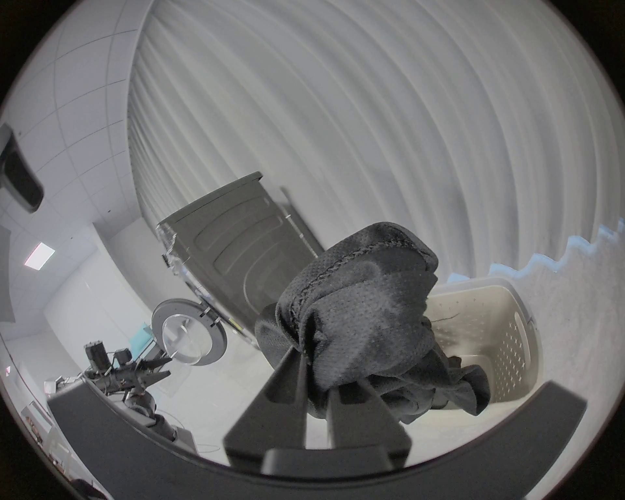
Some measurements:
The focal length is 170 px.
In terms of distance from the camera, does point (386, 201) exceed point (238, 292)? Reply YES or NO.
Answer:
YES.
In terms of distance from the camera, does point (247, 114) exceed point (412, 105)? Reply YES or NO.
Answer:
YES.
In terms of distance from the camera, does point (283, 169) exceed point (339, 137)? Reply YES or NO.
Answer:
YES.
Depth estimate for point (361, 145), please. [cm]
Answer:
53.2
